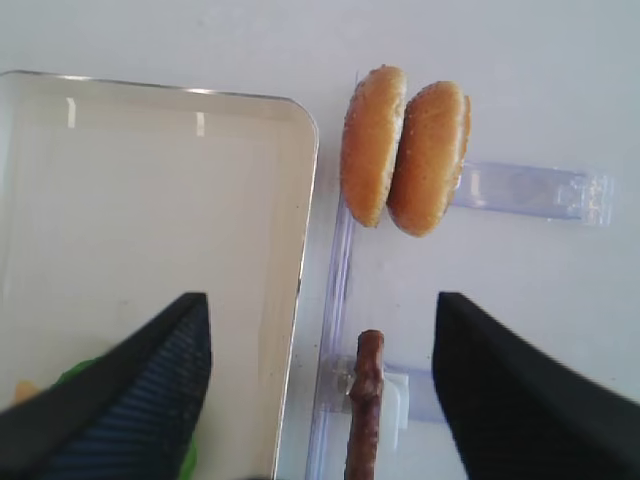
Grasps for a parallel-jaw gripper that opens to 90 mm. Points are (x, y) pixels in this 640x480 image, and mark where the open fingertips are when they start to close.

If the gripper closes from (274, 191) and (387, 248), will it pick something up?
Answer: No

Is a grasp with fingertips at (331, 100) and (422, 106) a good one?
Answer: Yes

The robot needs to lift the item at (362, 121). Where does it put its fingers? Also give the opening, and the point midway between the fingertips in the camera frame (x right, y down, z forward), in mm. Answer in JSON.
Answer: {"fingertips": [[324, 138], [416, 153]], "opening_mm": 53, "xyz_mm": [26, -45, 276]}

